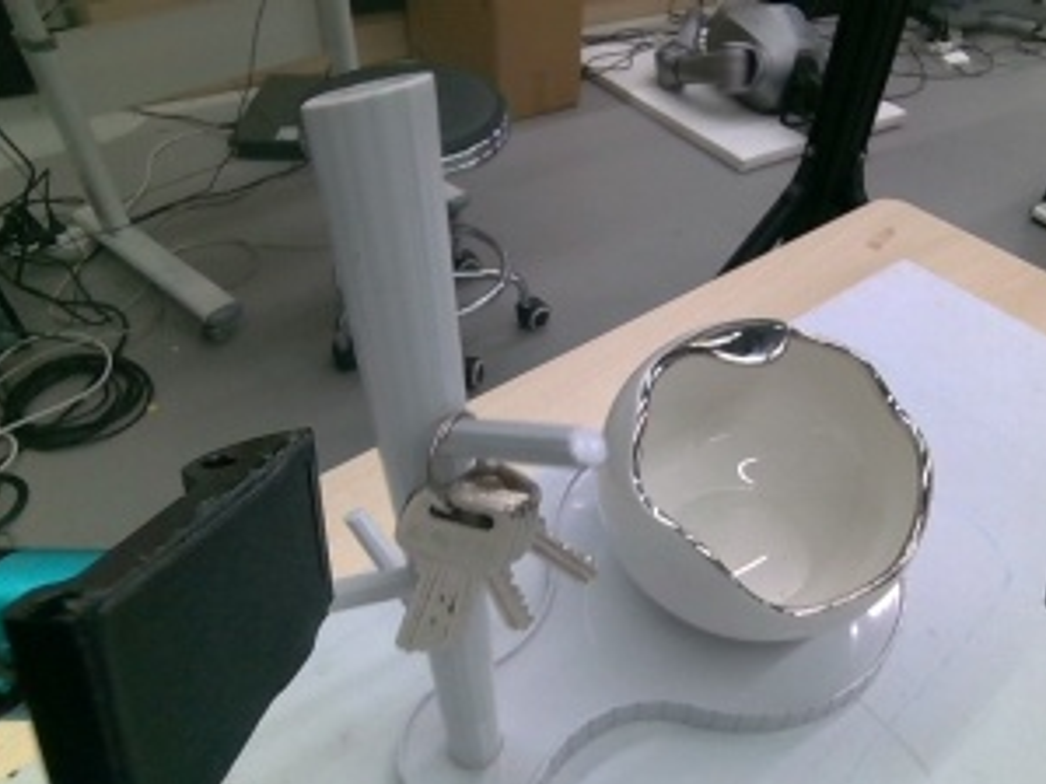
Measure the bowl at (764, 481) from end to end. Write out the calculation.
Actual span ~ 13.3 cm
Endpoints: (599, 479), (928, 479)
Span in the image = 928 - 599 = 329 px
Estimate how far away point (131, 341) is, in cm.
138.8
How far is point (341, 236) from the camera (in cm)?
12.5
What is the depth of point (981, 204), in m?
1.996
